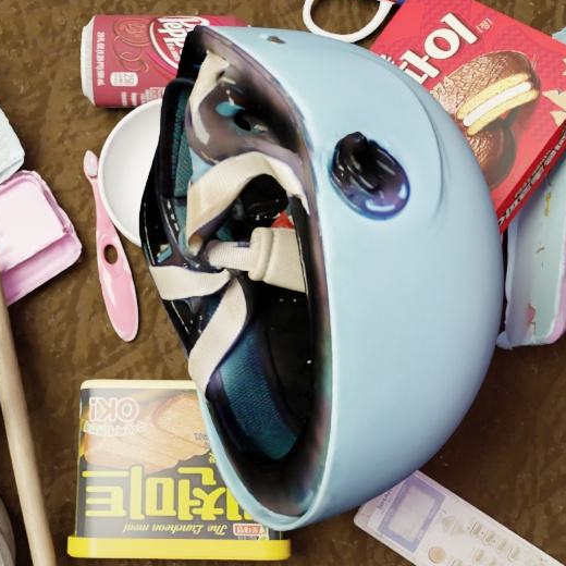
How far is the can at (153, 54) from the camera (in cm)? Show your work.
Edge pixels: (84, 26), (244, 25)
Real size ~ 11.1 cm
Size in the image = sqrt((244 - 84)**2 + (26 - 25)**2) = 160 px
Focal length ~ 1000 px
Distance = focal length * real size / size in the image = 1000 * 11.1 / 160 = 69.4 cm
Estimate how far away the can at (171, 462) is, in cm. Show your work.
Edge pixels: (67, 539), (290, 540)
Real size ~ 13.8 cm
Size in the image = sqrt((290 - 67)**2 + (540 - 539)**2) = 223 px
Distance = focal length * real size / size in the image = 1000 * 13.8 / 223 = 61.9 cm
